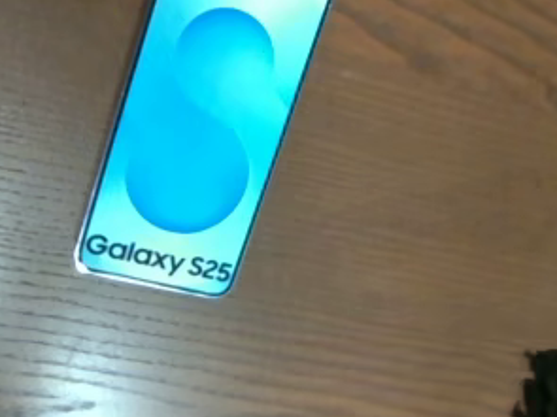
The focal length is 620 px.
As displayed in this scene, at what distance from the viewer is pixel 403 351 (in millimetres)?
331

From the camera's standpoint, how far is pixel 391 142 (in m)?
0.288

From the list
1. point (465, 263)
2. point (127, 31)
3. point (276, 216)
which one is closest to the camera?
point (127, 31)

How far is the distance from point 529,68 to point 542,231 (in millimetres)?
89

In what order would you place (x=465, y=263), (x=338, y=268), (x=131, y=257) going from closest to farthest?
(x=131, y=257) < (x=338, y=268) < (x=465, y=263)

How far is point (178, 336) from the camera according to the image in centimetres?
28.5

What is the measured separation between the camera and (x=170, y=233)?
259 mm

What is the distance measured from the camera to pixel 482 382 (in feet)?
1.172

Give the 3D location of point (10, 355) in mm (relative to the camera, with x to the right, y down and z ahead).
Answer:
(-116, 63, 261)

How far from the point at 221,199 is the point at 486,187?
138 millimetres

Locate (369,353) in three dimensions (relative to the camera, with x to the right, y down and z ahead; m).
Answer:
(0.046, 0.074, 0.324)

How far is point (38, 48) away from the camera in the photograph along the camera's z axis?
0.224 m

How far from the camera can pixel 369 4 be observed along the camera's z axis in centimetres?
26.2

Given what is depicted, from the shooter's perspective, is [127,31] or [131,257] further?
[131,257]

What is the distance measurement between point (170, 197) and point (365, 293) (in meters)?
0.115

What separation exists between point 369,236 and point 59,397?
0.161 meters

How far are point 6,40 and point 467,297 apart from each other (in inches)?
10.03

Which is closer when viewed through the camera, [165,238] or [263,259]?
[165,238]

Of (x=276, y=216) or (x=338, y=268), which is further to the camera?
(x=338, y=268)

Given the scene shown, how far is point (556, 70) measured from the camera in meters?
0.304

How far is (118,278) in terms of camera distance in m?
0.260

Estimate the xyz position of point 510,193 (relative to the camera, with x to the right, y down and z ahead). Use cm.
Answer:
(11.7, -0.8, 32.0)
